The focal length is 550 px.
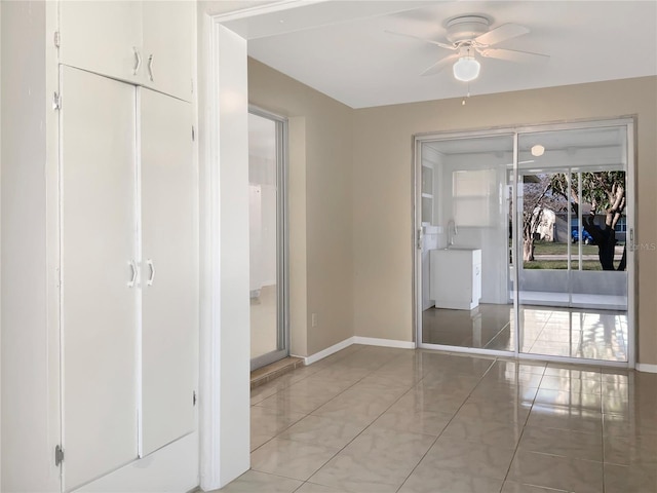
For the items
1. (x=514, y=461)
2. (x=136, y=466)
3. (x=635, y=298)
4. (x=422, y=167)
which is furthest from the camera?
(x=422, y=167)

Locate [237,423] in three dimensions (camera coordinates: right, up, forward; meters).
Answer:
(-0.45, -0.87, 2.68)

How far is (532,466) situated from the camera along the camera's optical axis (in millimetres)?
2807

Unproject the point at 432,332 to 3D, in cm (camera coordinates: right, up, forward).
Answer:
(106, -87, 556)

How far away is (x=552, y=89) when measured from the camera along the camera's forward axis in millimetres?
4922

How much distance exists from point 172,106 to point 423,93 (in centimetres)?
327

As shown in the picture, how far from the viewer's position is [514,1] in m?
3.09

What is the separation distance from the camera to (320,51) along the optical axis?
12.9 feet

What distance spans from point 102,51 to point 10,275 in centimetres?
89

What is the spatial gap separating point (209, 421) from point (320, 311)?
265cm

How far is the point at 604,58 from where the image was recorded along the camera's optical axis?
410 centimetres

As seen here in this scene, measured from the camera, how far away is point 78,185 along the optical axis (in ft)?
6.50

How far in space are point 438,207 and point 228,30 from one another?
3384 millimetres

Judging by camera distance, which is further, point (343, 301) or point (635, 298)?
point (343, 301)

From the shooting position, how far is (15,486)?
200cm

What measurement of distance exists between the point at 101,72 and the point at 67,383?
1148 millimetres

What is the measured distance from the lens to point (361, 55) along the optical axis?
402cm

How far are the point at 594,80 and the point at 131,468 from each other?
4620 millimetres

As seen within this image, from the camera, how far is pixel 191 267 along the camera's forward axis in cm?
251

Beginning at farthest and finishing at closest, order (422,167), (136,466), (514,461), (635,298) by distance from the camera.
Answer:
(422,167) → (635,298) → (514,461) → (136,466)

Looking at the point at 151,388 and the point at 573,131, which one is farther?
the point at 573,131

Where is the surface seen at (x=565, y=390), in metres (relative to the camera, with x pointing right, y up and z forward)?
(1.77, -1.08, 4.10)

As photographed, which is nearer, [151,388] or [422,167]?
[151,388]
